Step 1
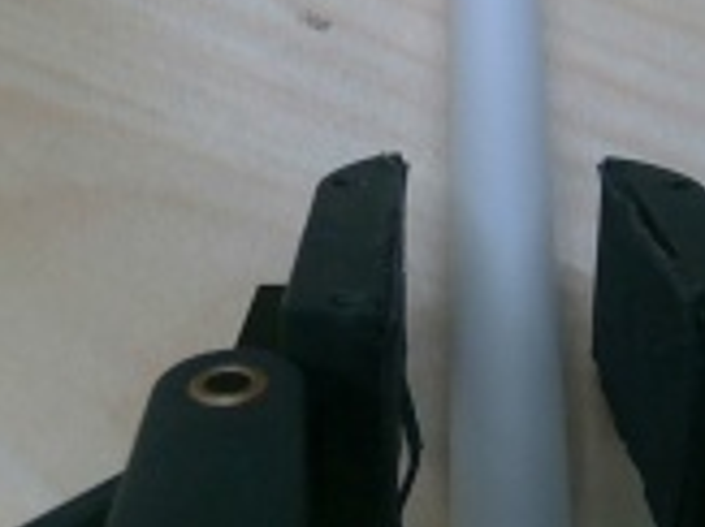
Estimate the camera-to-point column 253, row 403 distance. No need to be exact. 68 mm
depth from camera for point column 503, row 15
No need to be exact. 117 mm
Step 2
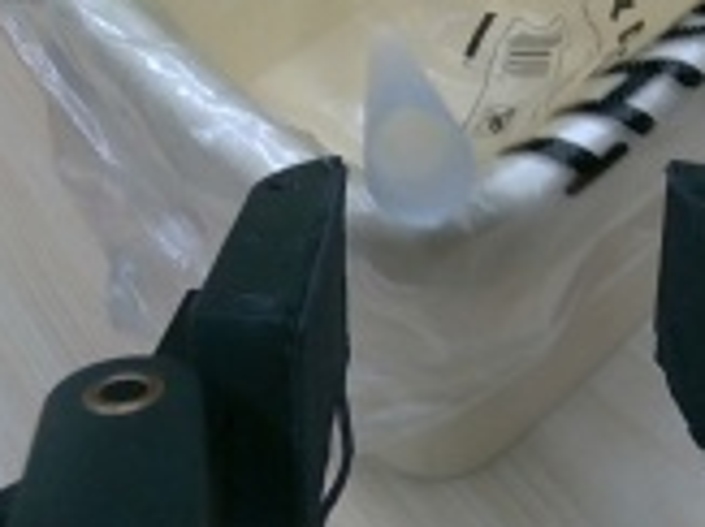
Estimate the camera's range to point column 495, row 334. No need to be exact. 143 mm
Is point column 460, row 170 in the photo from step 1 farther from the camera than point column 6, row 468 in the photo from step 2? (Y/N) N
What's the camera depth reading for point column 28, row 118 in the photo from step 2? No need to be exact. 320 mm
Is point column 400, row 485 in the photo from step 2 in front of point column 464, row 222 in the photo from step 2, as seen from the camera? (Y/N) N
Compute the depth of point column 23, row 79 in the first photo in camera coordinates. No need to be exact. 132 mm
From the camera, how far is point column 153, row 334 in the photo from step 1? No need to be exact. 117 mm
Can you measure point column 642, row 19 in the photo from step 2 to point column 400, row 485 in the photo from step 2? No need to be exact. 143 mm
